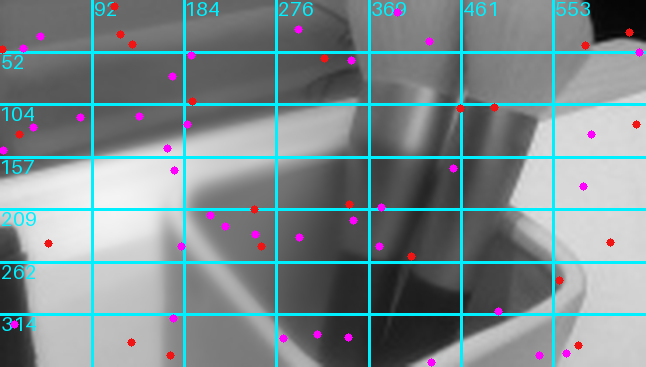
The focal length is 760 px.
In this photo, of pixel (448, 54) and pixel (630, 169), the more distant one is pixel (630, 169).
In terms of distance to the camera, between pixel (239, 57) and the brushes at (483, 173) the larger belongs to pixel (239, 57).
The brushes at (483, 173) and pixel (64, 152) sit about 1497 millimeters from each other.
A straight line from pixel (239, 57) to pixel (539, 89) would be 1764 millimeters long.
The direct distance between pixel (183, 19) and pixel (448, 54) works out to 1483 millimeters.
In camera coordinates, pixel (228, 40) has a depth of 1840 millimeters.
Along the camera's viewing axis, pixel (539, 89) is 178 millimeters out.
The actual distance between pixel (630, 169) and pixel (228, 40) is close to 1494 millimeters.
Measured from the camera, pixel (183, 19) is 1600 millimeters away.
